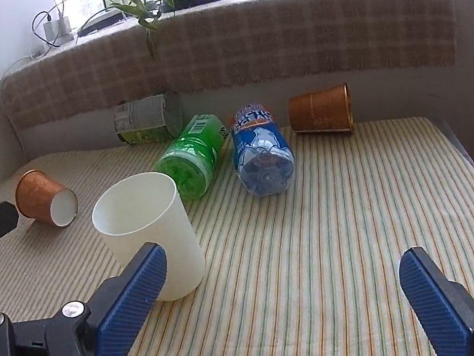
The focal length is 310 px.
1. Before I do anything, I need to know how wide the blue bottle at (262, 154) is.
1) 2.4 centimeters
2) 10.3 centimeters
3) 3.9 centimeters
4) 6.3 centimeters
4
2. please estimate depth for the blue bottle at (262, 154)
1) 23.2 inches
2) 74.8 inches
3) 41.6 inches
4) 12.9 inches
4
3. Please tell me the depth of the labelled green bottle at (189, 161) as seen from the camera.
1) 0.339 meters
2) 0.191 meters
1
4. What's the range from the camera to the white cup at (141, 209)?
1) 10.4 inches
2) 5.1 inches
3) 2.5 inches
1
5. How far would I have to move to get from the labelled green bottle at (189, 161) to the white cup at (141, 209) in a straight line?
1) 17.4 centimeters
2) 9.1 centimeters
2
